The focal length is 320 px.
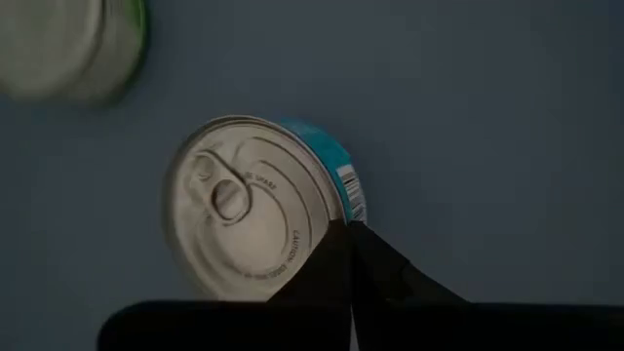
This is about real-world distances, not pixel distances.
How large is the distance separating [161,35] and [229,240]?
0.12m

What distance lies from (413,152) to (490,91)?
0.141 feet

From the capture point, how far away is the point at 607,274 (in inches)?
5.54

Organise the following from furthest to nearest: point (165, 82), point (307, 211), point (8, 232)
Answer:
point (8, 232), point (165, 82), point (307, 211)

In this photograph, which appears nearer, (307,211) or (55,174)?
(307,211)

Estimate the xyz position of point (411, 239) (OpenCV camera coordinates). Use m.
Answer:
(0.047, 0.030, 0.153)

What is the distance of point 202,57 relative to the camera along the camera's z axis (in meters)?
0.16

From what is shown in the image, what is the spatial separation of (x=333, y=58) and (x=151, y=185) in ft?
0.39

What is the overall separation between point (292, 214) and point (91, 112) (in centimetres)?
13.8

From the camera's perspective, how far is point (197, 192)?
130 mm

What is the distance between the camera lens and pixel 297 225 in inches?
4.65

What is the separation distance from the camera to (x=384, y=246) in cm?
8.2

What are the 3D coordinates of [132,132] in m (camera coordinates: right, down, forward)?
(-0.099, -0.025, 0.172)

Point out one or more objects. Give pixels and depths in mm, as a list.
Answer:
- green-labelled tin [67, 44]: 138 mm
- teal tin [259, 199]: 122 mm

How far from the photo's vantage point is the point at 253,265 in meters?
0.13

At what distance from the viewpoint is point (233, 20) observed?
0.16 metres

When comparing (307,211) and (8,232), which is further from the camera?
(8,232)

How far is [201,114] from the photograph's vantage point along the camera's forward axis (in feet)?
0.54
